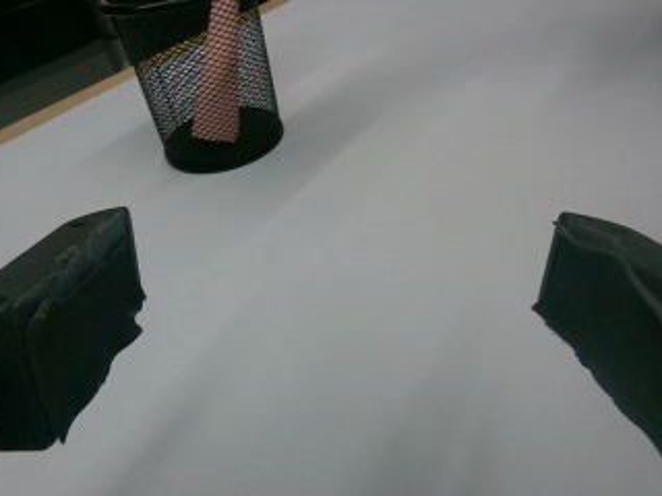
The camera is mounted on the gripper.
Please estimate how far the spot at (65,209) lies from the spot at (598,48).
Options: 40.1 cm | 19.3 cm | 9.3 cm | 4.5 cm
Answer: 40.1 cm
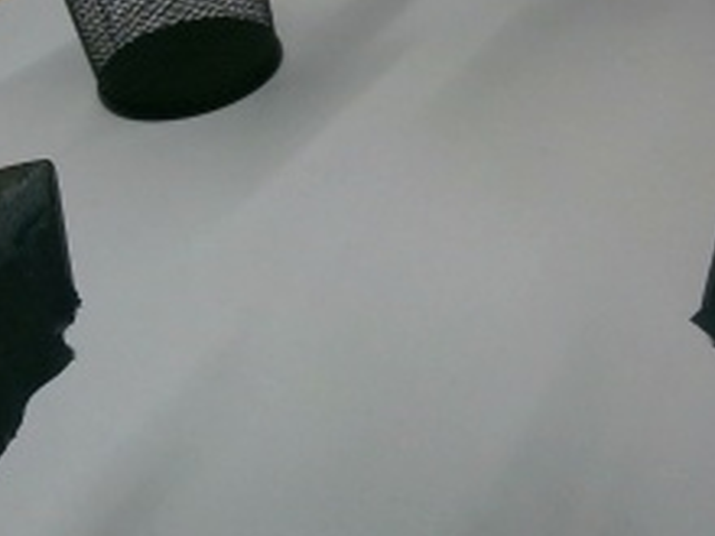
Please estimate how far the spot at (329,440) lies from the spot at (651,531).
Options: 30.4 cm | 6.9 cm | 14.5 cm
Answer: 6.9 cm
